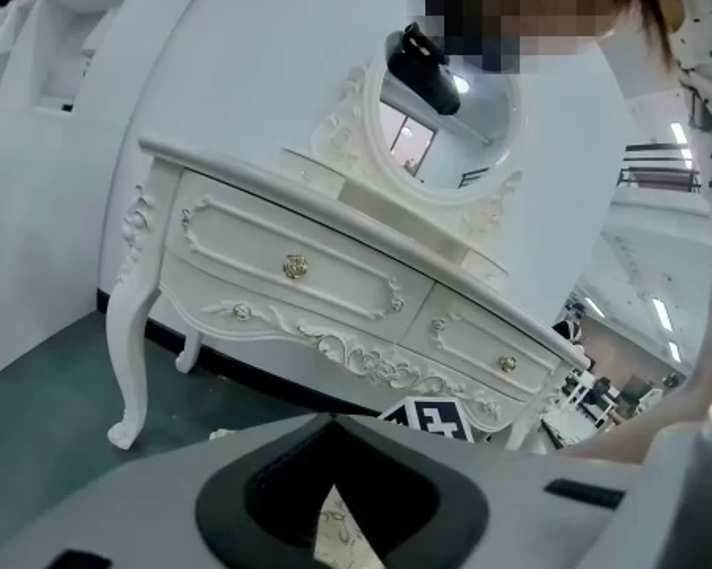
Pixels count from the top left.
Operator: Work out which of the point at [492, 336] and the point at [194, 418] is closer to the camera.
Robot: the point at [492, 336]
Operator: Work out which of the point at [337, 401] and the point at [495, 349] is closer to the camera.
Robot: the point at [495, 349]
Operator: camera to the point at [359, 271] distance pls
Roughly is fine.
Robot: 13 in
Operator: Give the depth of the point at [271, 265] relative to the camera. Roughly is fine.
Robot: 12 in
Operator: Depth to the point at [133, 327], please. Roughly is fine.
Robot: 12 in
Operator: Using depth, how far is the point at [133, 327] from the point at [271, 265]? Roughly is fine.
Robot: 12 in
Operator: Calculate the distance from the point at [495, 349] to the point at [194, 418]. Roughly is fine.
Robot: 35 in
